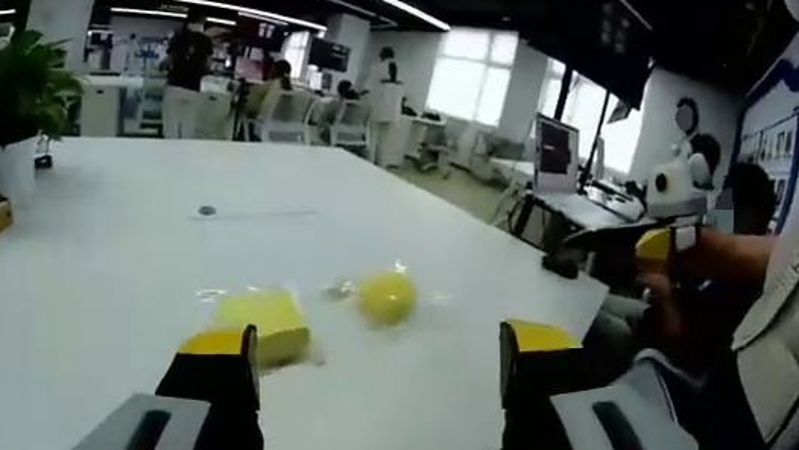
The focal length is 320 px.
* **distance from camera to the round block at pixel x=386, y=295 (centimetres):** 40.4
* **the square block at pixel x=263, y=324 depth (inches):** 11.4
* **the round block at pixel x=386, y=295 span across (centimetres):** 8.2
